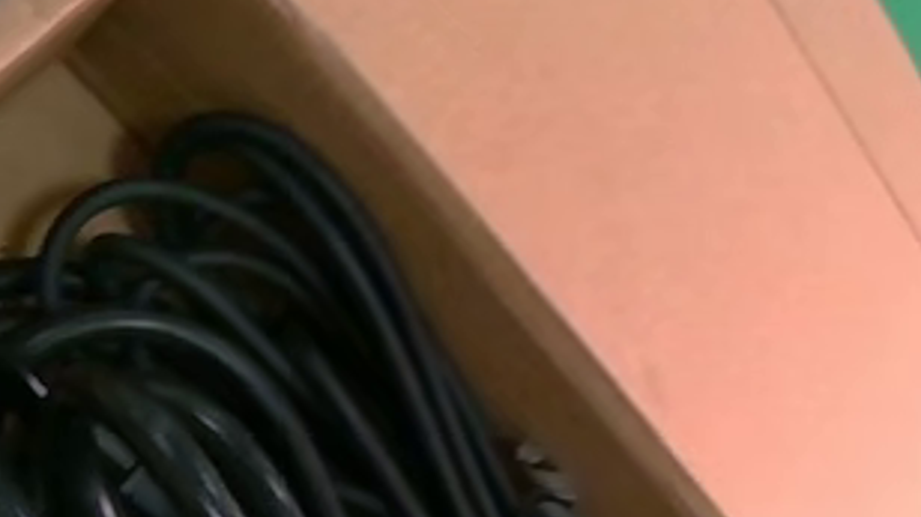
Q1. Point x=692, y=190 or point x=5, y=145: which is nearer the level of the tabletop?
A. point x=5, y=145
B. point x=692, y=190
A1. A

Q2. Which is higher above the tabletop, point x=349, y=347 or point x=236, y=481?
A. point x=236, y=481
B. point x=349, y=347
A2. A

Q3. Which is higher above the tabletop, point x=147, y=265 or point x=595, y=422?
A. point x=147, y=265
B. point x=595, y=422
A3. B

